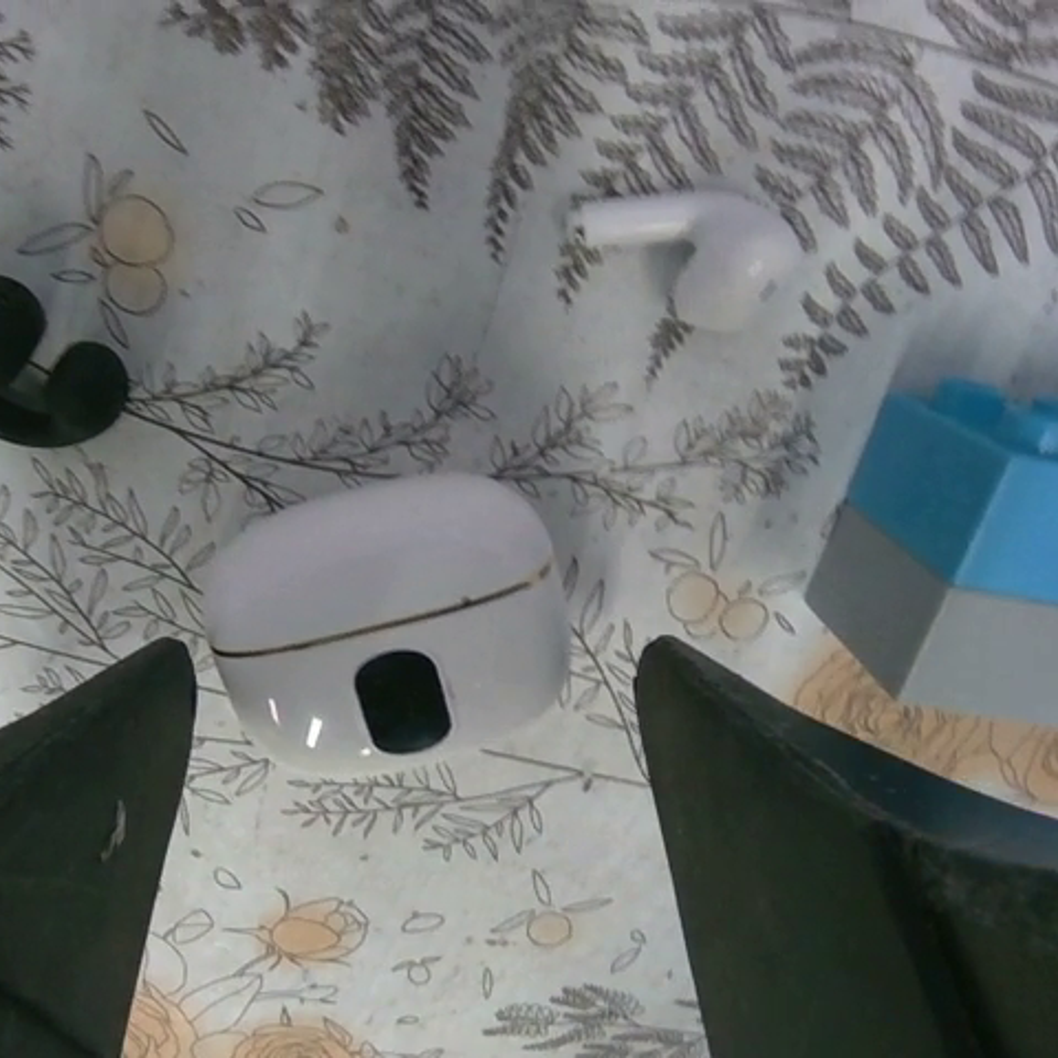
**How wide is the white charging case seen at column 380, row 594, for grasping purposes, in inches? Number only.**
1.9

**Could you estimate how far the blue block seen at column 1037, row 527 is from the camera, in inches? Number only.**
4.9

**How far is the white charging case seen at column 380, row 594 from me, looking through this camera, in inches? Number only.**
5.0

